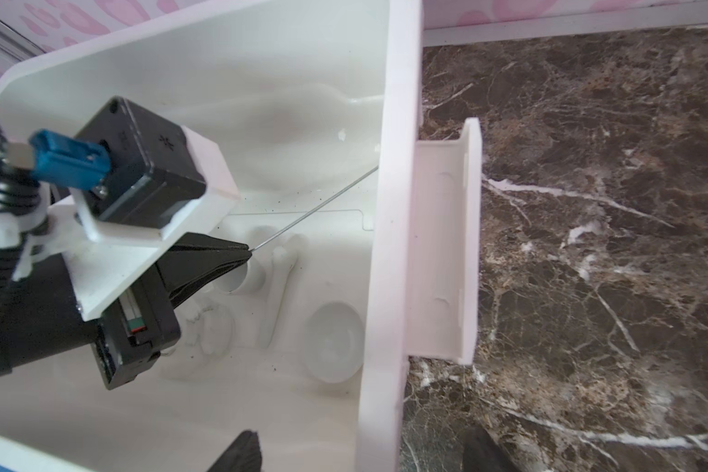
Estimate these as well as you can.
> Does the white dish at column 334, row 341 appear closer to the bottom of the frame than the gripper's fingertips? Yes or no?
No.
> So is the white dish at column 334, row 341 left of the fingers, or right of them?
Looks like left.
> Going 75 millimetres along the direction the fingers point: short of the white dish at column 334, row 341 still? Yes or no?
yes
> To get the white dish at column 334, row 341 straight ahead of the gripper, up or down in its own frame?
Shift down.
